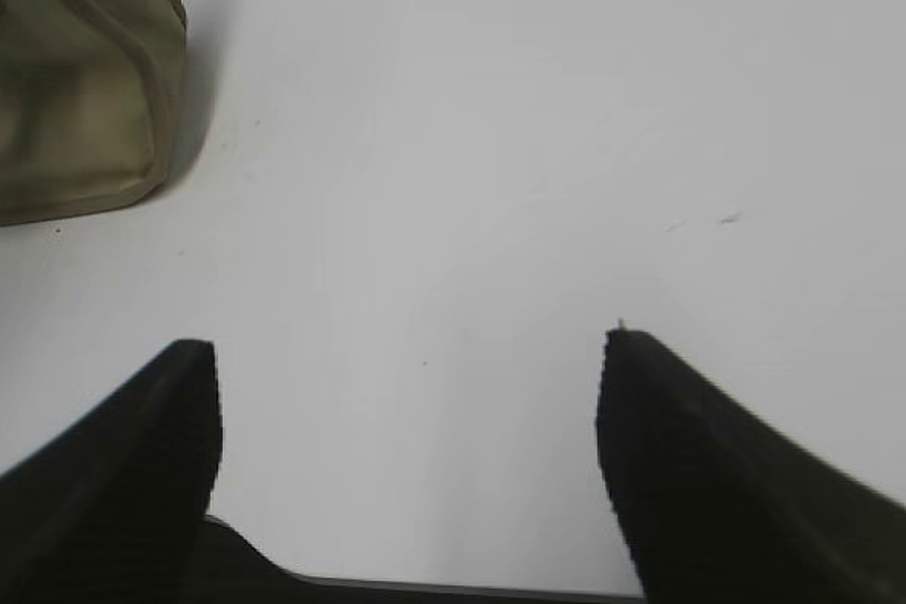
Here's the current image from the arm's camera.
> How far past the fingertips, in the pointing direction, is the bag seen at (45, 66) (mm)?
301 millimetres
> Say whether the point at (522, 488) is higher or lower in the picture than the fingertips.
Lower
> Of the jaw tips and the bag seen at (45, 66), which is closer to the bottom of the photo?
The jaw tips
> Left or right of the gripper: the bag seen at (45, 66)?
Left
